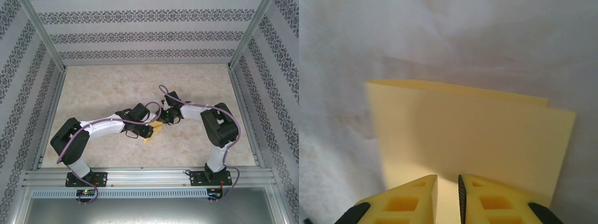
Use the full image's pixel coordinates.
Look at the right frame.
the paper @ (471, 140) from gripper fingertips: 28 mm
